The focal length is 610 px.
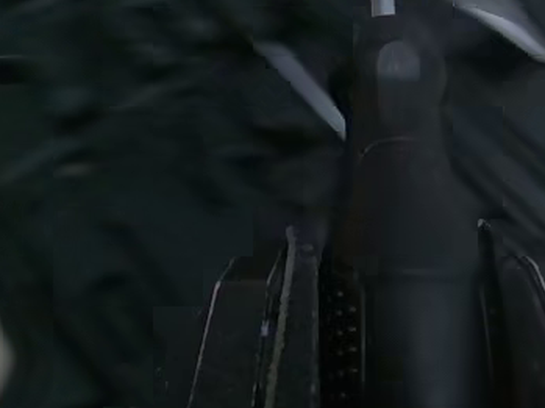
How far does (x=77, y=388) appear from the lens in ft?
0.600

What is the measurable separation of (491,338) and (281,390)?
28mm

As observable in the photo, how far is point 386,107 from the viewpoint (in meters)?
0.092

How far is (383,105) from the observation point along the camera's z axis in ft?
0.302

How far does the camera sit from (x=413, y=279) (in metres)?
0.073

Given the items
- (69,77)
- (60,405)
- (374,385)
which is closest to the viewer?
(374,385)

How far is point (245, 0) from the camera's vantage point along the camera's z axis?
0.234m

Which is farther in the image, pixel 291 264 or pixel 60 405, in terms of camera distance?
pixel 60 405

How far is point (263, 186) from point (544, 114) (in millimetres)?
96

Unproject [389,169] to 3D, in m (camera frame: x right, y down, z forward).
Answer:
(0.016, -0.005, 0.085)

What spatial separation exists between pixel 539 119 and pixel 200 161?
0.114m

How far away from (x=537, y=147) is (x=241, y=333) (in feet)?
0.496

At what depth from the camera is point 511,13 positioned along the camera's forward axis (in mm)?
210

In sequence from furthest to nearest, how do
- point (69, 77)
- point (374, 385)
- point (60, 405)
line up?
point (69, 77)
point (60, 405)
point (374, 385)

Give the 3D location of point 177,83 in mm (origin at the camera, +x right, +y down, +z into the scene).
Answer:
(-34, -44, 228)

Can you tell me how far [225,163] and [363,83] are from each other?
11.5 cm

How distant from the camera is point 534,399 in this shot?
0.063 meters

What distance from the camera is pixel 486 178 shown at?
182mm

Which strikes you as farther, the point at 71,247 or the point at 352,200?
the point at 71,247

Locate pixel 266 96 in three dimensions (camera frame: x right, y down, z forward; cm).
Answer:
(-0.2, -3.8, 21.8)

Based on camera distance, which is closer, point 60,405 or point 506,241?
point 506,241

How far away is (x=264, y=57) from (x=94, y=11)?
7.3cm

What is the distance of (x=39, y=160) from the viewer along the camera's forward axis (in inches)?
8.83
